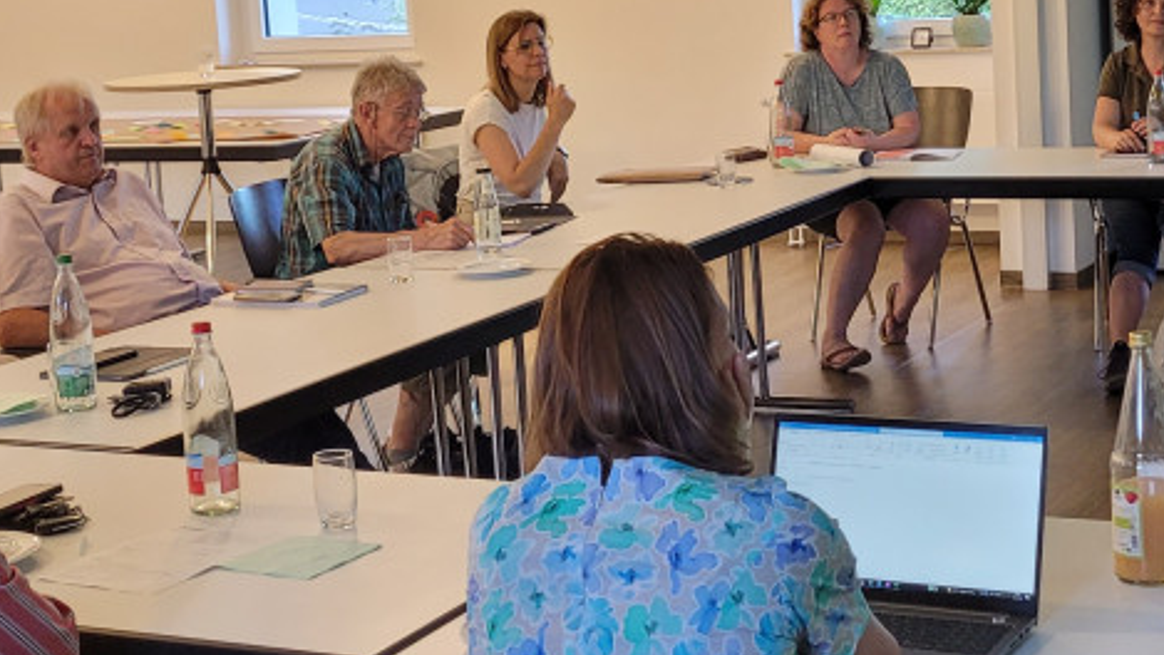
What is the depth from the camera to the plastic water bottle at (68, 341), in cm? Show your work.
Edges: (63, 252), (75, 412)
Actual span across the view: about 26.9 cm
Apparent span = sqrt((75 - 63)^2 + (412 - 252)^2) = 160 px
Focal length: about 2120 px
Distance = focal length * actual span / apparent span = 2120 * 26.9 / 160 = 356.4 cm
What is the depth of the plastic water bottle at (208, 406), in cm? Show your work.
Edges: (200, 319), (217, 517)
Actual span across the view: about 27.0 cm
Apparent span = sqrt((217 - 200)^2 + (517 - 319)^2) = 199 px
Distance = focal length * actual span / apparent span = 2120 * 27.0 / 199 = 287.6 cm
